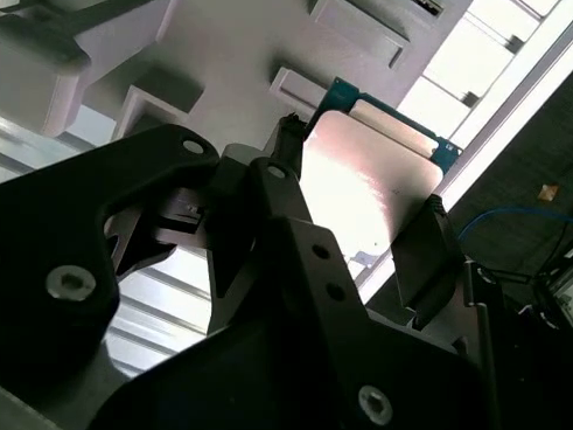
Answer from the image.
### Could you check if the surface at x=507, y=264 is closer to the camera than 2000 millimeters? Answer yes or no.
Yes.

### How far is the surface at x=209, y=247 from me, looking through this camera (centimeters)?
Roughly 11.4 centimeters.

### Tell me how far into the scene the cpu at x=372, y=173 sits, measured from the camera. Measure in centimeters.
The cpu at x=372, y=173 sits about 14.6 centimeters away.

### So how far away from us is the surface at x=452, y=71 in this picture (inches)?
Roughly 10.7 inches from the viewpoint.

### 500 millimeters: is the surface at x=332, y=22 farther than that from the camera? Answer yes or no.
No.

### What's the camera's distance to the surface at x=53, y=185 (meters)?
It's 0.083 meters away.

